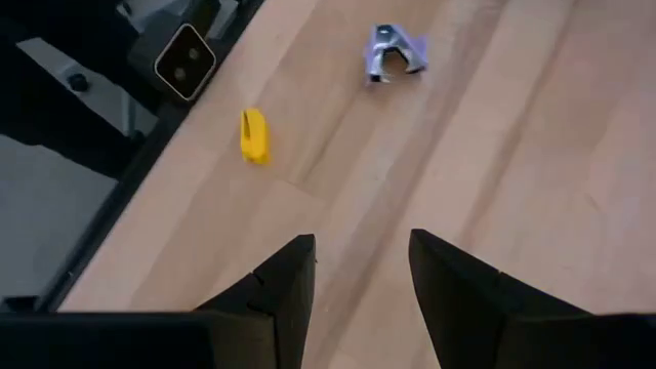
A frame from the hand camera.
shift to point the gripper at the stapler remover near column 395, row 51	1.6 inches right / 2.5 inches up
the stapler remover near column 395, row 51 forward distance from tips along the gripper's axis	7.1 inches
